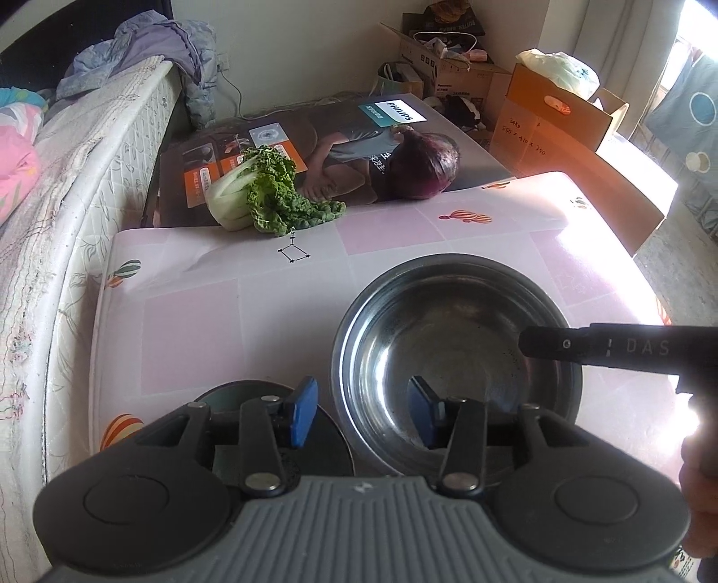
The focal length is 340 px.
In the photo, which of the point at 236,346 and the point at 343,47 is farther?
the point at 343,47

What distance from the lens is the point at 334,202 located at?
0.402 meters

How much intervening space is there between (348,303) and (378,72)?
55.80 inches

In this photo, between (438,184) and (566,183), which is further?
(566,183)

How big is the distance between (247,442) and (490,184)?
0.493 metres

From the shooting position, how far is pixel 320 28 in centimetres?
110.9

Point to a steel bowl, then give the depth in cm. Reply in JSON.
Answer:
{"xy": [458, 359], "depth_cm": 24.8}

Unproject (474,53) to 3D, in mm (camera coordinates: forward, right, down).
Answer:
(1033, 468, -1044)

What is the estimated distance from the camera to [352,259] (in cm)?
30.9

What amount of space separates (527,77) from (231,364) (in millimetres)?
938

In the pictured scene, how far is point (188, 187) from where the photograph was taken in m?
0.446

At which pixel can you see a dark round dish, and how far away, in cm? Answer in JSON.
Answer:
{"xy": [225, 397], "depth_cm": 18.7}

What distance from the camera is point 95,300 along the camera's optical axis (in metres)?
0.394

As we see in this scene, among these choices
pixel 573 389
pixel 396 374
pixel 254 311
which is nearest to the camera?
pixel 573 389

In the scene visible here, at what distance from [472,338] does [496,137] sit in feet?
2.968

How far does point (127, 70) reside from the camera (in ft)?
2.018

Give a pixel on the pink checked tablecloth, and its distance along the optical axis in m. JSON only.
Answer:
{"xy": [269, 314], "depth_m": 0.278}

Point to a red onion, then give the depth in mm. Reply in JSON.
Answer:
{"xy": [422, 166], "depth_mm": 383}

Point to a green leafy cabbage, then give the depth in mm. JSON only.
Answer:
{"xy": [256, 197], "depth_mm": 344}

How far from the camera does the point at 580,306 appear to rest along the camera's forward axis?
296 millimetres

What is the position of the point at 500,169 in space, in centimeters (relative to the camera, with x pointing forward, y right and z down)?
(49.0, 23.1, -22.7)

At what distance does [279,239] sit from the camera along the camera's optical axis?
345mm

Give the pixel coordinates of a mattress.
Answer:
(67,202)
